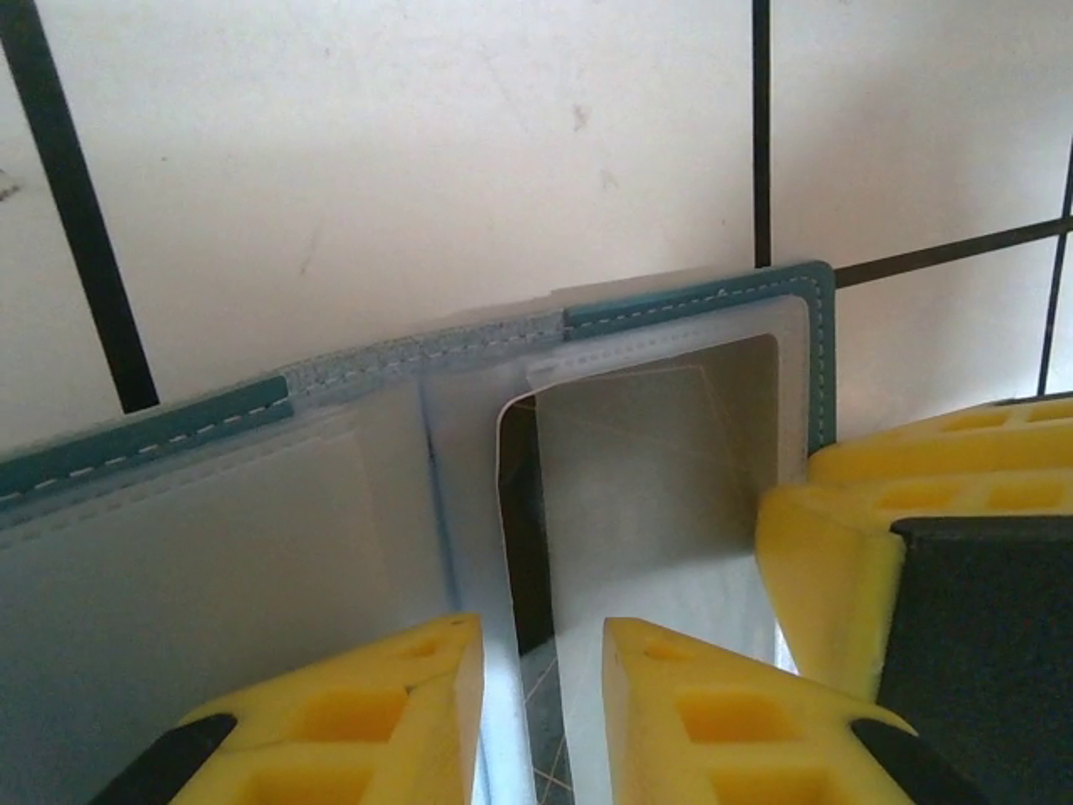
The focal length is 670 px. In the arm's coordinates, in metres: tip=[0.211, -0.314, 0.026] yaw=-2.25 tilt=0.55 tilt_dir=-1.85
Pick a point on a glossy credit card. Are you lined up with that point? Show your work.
Glossy credit card: pixel (646, 503)
Going straight down, the gripper lands at: (509, 612)
Offset right in the image ≈ 0.026 m
Offset up in the image ≈ 0.012 m
Image right, in the arm's axes = (cos(yaw), sin(yaw)) = (cos(-2.25), sin(-2.25)) = (-0.628, -0.778)
Image up, in the arm's axes = (-sin(yaw), cos(yaw)) = (0.778, -0.628)
Move = offset right × image right + offset up × image up = 0.026 × (-0.628, -0.778) + 0.012 × (0.778, -0.628) = (-0.007, -0.028) m
New position = tip + move = (0.211, -0.314) + (-0.007, -0.028) = (0.204, -0.342) m
Length of the move = √((-0.007)² + (-0.028)²) = 0.029 m
Lined up (within 0.02 m)? 0.029 ≥ 0.02, so no
